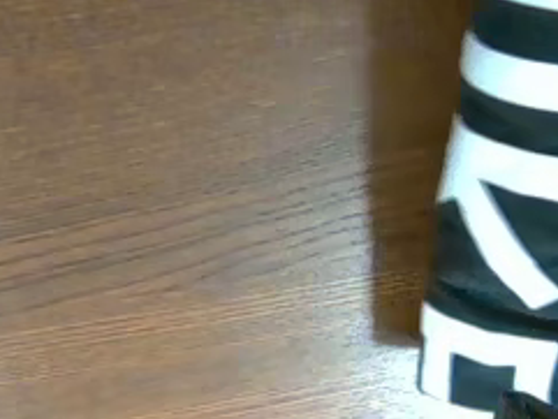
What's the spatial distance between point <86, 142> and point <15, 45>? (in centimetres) Roughly 4.2 centimetres.
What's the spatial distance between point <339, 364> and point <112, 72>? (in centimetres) Roughly 15.5 centimetres.
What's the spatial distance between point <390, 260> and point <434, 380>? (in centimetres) Roughly 4.8 centimetres.
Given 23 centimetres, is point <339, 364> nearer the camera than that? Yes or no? No.
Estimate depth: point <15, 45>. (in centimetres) 23.8 centimetres or so.
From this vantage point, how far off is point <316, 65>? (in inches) It's 10.7 inches away.
